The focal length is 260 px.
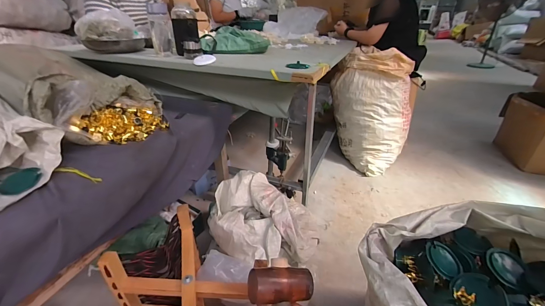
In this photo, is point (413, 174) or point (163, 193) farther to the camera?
point (413, 174)

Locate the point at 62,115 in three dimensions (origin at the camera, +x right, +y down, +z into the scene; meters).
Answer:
(-0.518, -0.092, 0.637)

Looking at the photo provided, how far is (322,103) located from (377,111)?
3.271 ft

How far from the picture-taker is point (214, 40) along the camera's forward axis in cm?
105.1

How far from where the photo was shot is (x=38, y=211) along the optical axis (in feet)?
1.631

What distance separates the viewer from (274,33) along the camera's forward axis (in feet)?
5.324

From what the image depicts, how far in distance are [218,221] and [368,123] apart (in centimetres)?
100.2

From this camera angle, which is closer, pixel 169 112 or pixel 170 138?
pixel 170 138

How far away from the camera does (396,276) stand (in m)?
0.408

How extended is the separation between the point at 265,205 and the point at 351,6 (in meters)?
1.629

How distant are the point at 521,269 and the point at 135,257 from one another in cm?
83.1

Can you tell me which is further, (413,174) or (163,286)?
(413,174)

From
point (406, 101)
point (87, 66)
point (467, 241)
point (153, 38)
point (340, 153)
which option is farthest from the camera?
point (340, 153)

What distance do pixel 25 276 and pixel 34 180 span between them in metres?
0.216

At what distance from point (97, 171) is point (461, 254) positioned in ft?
2.682

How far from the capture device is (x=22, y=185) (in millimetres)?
556

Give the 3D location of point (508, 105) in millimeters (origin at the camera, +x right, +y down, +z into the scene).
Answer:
(1452, -293, 1590)

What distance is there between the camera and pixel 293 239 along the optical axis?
2.514 feet

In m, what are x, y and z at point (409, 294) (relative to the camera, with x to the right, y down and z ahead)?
(0.204, 0.211, 0.384)

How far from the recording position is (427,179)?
1458 mm

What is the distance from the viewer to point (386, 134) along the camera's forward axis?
1409 mm

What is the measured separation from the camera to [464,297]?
1.376 ft

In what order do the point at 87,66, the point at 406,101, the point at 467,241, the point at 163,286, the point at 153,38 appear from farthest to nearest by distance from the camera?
1. the point at 406,101
2. the point at 87,66
3. the point at 153,38
4. the point at 163,286
5. the point at 467,241
